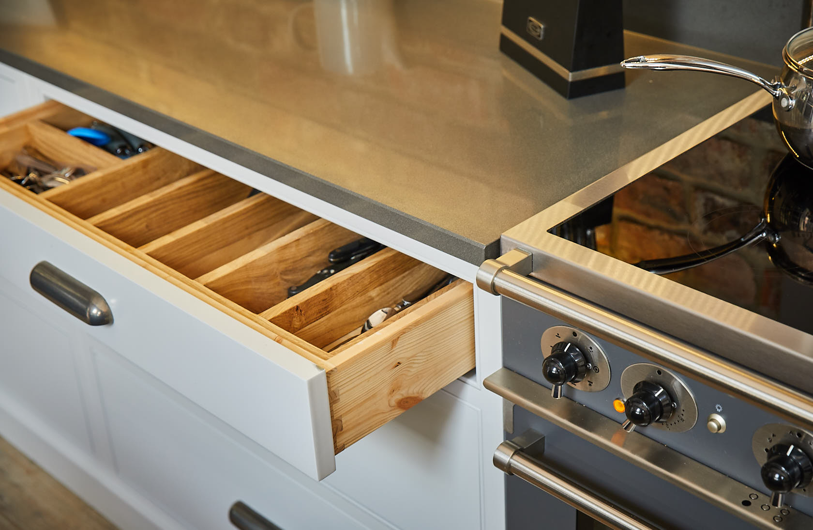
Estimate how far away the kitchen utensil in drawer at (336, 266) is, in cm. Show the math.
Endpoints: (287, 296), (384, 245)
True span: about 14.2 cm
Apparent span = sqrt((384 - 287)^2 + (296 - 245)^2) = 110 px
Focal length: about 810 px
Depth = focal length * true span / apparent span = 810 * 14.2 / 110 = 104.6 cm
